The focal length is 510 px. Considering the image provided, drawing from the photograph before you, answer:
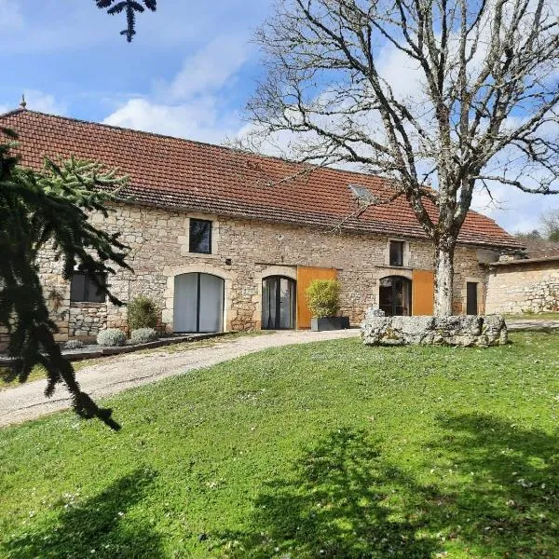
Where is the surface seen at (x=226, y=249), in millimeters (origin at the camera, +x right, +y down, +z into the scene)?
(-1767, -1016, 17016)

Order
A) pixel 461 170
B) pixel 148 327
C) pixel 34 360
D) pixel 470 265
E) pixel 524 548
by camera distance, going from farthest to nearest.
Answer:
pixel 470 265 → pixel 148 327 → pixel 461 170 → pixel 524 548 → pixel 34 360

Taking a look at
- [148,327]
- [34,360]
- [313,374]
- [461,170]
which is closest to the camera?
[34,360]

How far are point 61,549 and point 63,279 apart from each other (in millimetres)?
2895

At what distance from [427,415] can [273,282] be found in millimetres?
12372

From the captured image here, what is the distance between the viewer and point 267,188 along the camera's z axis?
18.9 m

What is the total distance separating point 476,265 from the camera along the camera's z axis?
21094mm

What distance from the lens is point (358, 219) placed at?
18734 millimetres

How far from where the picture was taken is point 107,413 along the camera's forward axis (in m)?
2.67

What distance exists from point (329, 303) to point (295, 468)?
1172 cm

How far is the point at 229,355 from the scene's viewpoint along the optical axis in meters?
12.2

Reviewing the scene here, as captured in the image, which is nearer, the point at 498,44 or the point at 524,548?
the point at 524,548

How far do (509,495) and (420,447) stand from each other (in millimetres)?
1185

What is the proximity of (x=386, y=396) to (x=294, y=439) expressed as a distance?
1682mm

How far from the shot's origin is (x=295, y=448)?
18.5 ft

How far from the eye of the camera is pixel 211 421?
691 cm

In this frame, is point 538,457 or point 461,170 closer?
point 538,457

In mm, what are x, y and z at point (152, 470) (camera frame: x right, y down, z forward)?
(-1426, 2146, 5684)

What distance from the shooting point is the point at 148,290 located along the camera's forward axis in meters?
15.8

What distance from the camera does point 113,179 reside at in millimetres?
5898

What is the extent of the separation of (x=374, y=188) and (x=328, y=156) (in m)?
10.5

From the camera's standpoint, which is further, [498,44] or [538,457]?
[498,44]

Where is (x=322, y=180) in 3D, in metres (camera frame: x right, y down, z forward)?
(1.80, -4.12, 21.03)
